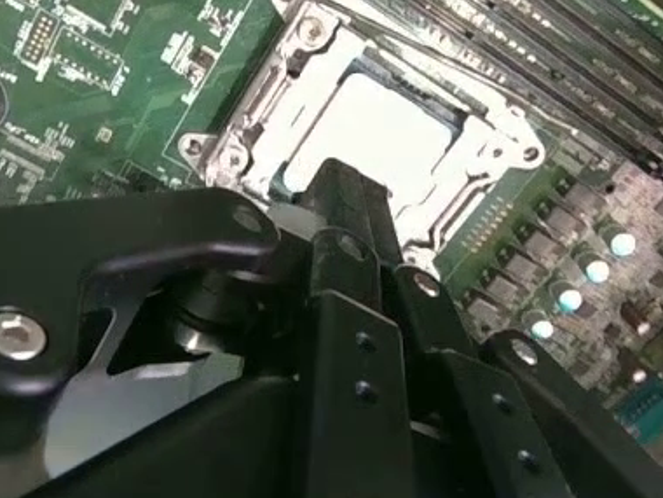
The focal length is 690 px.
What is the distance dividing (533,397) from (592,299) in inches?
6.47

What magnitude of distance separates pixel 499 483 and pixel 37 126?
0.189 metres

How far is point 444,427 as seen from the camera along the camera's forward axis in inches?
3.72

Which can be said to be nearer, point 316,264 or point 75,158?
point 316,264

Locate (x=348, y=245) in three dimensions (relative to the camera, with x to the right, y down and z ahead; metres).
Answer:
(0.003, -0.001, 0.128)

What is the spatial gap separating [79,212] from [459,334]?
2.50 inches

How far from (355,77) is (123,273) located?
0.445 feet

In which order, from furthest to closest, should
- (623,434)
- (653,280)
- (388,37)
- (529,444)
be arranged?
(653,280), (388,37), (623,434), (529,444)

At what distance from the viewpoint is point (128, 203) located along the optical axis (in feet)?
0.323

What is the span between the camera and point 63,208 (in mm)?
90

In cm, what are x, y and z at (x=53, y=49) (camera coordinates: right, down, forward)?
(-8.5, -6.1, 20.4)

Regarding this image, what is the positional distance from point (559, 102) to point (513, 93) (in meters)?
0.015

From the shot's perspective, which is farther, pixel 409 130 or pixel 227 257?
pixel 409 130

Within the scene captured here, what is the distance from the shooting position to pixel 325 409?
7.7 cm

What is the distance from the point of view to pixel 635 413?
0.283m

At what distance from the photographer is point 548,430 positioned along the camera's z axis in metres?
0.108

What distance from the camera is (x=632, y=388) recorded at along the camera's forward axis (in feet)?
0.926

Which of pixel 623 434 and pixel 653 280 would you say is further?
pixel 653 280

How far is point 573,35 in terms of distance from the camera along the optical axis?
0.694 ft

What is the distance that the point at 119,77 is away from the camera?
21.0 cm

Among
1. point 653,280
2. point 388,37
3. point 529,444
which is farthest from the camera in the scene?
point 653,280

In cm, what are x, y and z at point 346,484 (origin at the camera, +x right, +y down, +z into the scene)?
(0.1, 2.3, 6.8)

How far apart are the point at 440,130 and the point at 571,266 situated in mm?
77
